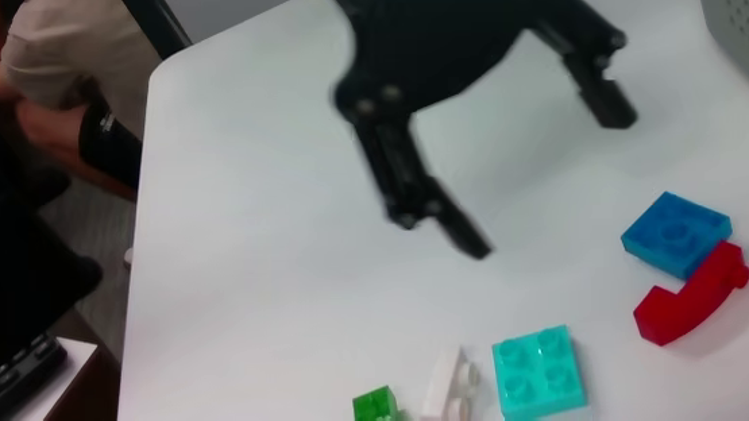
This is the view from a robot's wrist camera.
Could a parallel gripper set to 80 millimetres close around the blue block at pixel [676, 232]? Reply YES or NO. YES
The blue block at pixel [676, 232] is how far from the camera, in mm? 345
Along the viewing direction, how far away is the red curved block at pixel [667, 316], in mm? 313
